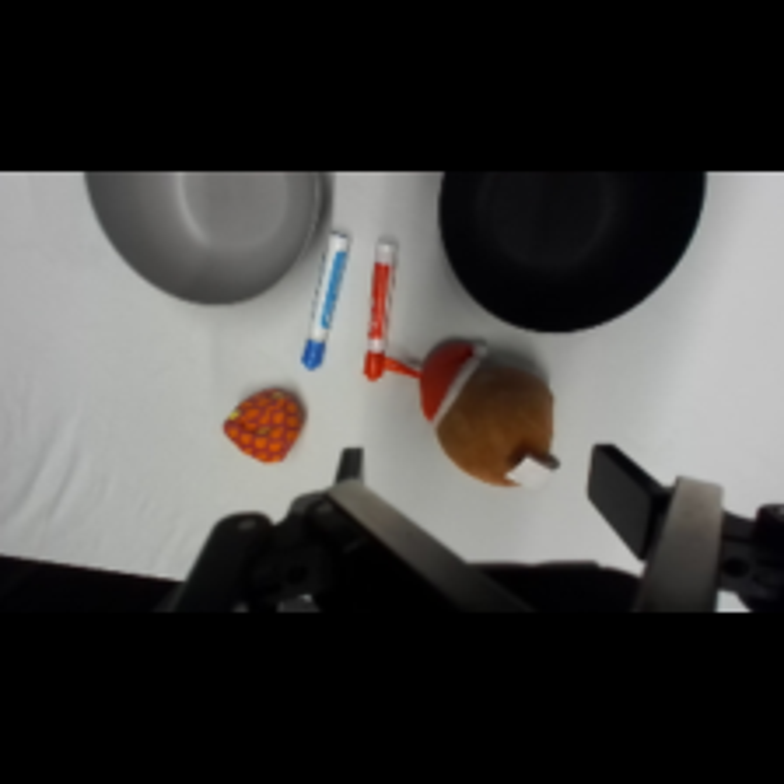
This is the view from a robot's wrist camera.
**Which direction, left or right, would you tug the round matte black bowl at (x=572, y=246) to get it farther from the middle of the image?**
Right

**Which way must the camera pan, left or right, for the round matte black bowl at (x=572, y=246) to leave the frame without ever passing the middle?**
Left

